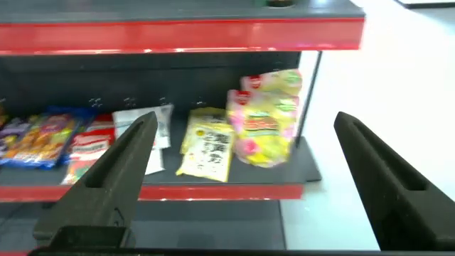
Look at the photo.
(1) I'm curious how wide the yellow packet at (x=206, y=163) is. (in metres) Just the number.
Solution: 0.125
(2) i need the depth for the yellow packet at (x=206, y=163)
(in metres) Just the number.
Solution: 0.634
